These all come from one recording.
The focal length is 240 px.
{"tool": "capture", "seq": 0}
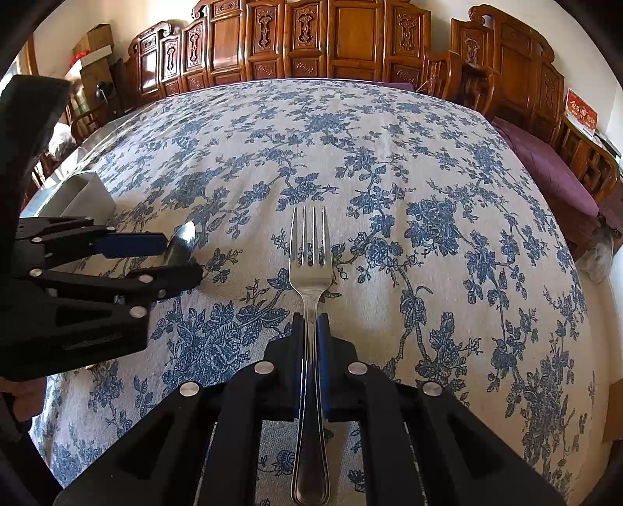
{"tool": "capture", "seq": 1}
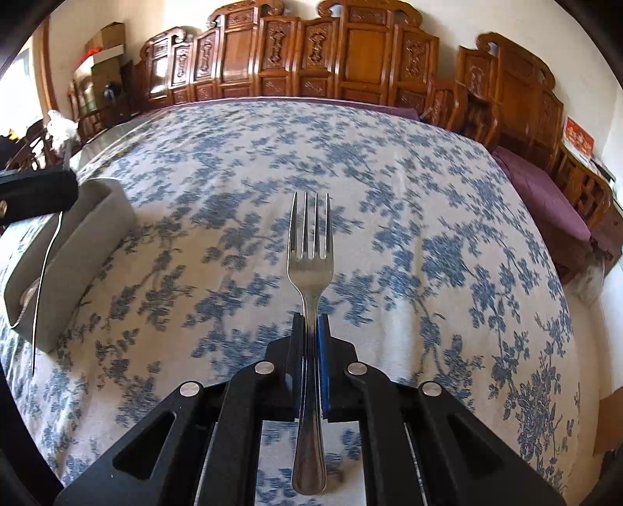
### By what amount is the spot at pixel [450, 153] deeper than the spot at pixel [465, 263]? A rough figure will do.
About 17 centimeters.

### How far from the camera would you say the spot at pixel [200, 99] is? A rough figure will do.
About 114 centimeters.

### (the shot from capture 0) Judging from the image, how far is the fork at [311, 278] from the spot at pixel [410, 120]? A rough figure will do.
About 31 centimeters.

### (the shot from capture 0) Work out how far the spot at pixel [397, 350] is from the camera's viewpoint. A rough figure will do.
About 12 centimeters.

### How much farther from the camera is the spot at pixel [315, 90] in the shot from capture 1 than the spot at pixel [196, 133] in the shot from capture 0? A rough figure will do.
68 centimeters.

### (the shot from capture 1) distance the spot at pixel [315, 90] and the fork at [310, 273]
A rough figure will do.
About 122 centimeters.

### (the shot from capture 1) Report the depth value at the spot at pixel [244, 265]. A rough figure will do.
About 19 centimeters.

